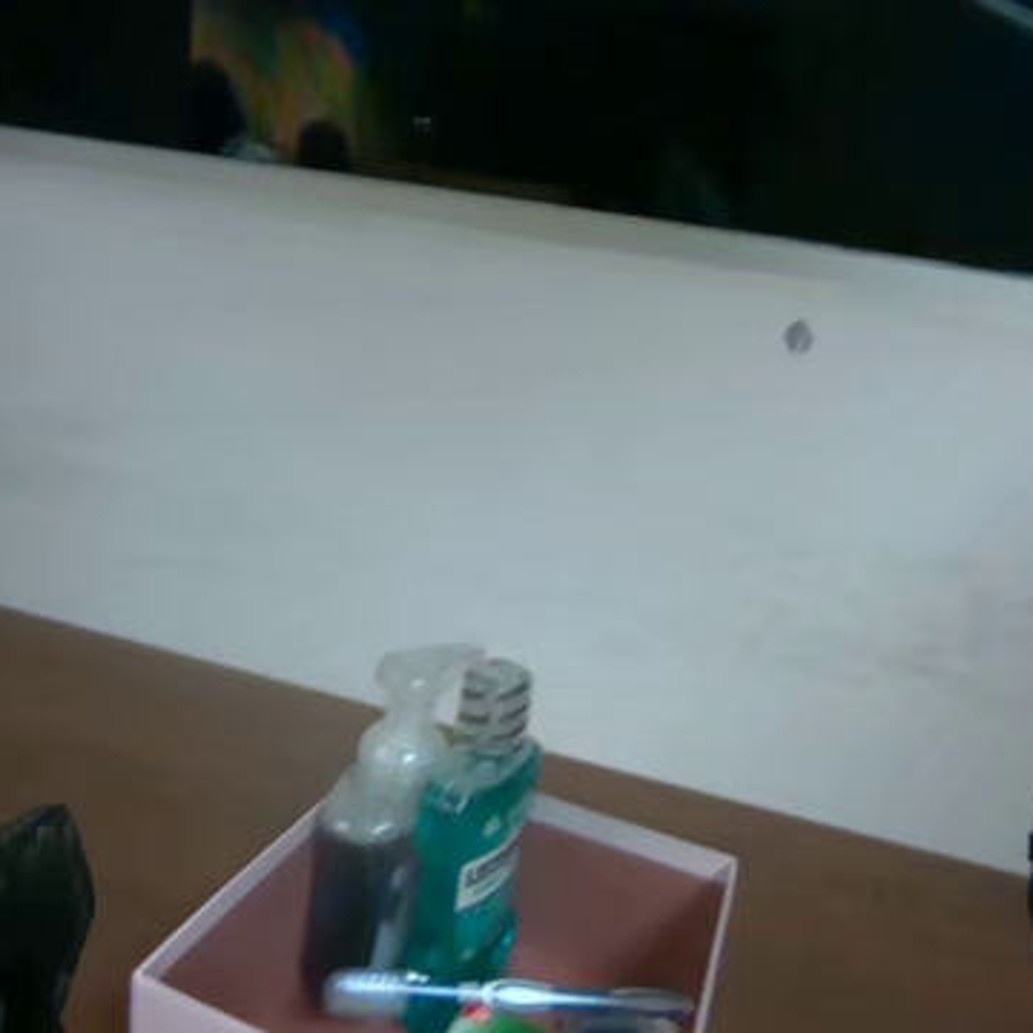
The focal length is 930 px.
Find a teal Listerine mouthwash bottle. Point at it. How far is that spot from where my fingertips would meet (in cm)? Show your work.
Where the fingertips would meet: at (535, 855), depth ≈ 9.5 cm
Teal Listerine mouthwash bottle: at (483, 776), depth ≈ 40.6 cm
Ahead = object depth - fingertip depth = 40.6 - 9.5 = 31.1 cm
Right of the fingertips ≈ -2.3 cm
Down from the fingertips ≈ 8.0 cm
Straight-line distance = √(ahead² + right² + down²) = √(31.1² + (-2.3)² + 8.0²) = 32.2 cm
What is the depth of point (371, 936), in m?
0.424
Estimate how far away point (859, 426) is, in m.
0.605
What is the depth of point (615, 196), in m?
0.618
